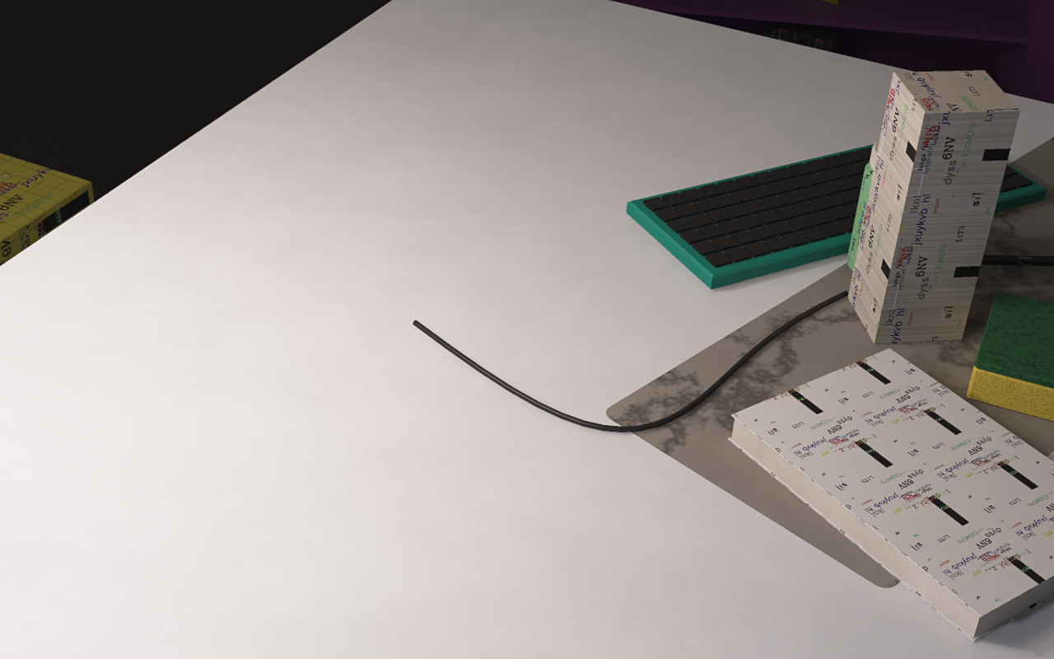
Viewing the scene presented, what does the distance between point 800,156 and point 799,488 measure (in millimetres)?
485

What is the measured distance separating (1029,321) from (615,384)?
0.32m

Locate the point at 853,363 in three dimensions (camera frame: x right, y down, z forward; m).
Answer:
(0.237, 0.025, 1.132)

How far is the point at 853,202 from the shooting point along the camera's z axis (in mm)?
1343

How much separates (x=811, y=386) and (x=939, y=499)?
5.31 inches

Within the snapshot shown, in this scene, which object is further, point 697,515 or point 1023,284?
point 1023,284

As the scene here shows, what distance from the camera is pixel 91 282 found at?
1209mm

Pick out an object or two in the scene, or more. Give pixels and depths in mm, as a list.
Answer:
- box [930,204]: 1124 mm

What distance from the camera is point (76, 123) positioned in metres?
3.34

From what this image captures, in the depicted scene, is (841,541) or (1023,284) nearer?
(841,541)

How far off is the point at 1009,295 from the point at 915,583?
319 mm

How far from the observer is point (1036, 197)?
1381 mm

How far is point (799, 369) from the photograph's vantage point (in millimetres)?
1160

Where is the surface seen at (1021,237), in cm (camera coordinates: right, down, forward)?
(42.4, -7.9, 133.5)

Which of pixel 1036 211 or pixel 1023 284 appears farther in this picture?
pixel 1036 211

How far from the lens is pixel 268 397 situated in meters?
1.10

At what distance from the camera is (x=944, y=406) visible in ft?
3.59

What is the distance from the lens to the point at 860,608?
957 mm
